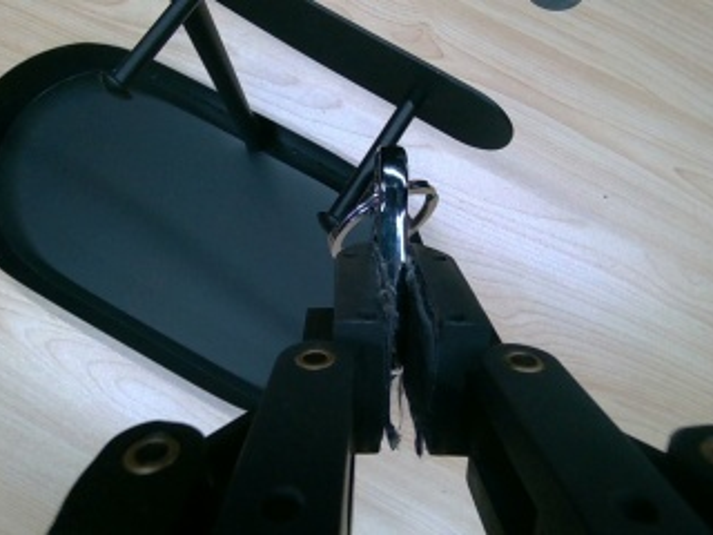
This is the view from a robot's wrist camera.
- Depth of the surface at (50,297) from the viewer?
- The camera is 30.0 centimeters from the surface at (50,297).
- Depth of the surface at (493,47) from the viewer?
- The camera is 32.6 centimeters from the surface at (493,47).
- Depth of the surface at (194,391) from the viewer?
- The camera is 29.6 centimeters from the surface at (194,391).
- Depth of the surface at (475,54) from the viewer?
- The camera is 32.6 centimeters from the surface at (475,54).
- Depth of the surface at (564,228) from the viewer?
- The camera is 31.4 centimeters from the surface at (564,228).
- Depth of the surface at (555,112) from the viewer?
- The camera is 32.2 centimeters from the surface at (555,112).
